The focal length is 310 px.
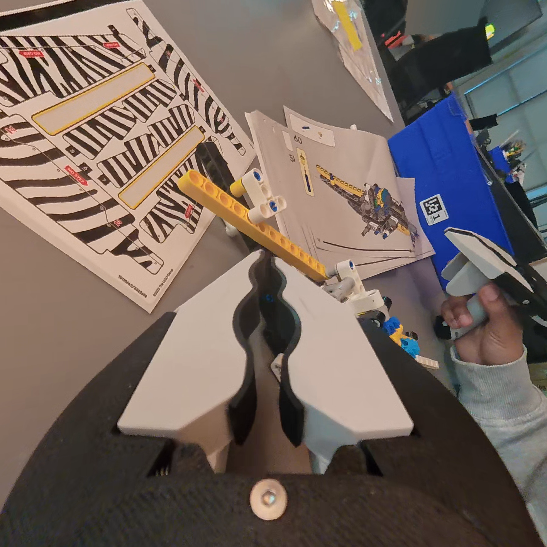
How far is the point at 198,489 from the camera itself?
5.0 cm

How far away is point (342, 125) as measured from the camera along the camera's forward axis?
37.1cm

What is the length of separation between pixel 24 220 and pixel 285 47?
11.89 inches

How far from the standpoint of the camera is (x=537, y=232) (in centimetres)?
46.2

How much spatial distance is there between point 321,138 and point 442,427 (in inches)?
10.83

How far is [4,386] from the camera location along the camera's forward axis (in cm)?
8.5

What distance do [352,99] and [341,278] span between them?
1.154ft

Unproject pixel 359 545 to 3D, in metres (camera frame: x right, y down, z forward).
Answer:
(0.013, 0.040, 0.043)

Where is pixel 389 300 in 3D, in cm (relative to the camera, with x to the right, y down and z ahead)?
(6.2, 1.5, 16.7)

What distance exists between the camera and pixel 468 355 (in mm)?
370

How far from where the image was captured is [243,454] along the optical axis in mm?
134

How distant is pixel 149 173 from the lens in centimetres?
14.5

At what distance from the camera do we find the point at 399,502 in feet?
0.158

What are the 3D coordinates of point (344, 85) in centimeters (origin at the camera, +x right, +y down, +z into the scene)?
(9.4, -24.7, 42.2)

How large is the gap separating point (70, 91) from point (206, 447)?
0.144 m

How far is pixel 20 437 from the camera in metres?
0.084

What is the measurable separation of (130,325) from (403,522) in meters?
0.103

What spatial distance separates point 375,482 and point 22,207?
0.410 ft
